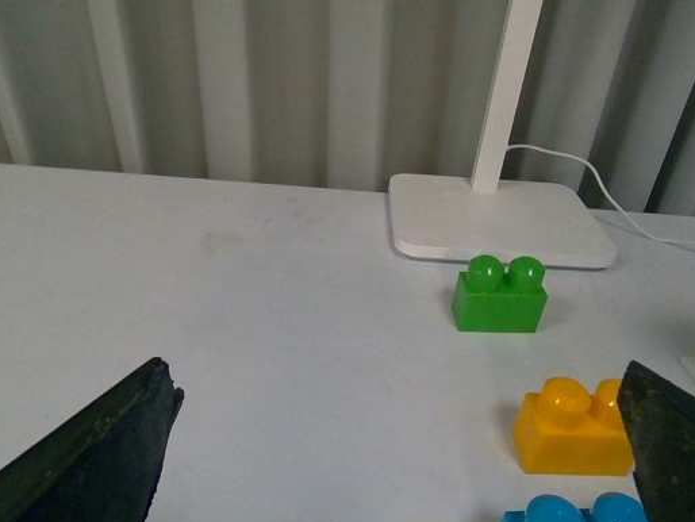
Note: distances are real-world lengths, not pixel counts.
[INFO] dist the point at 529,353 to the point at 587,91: 34 centimeters.
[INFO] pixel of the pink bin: Not in view.
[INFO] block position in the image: 569,428
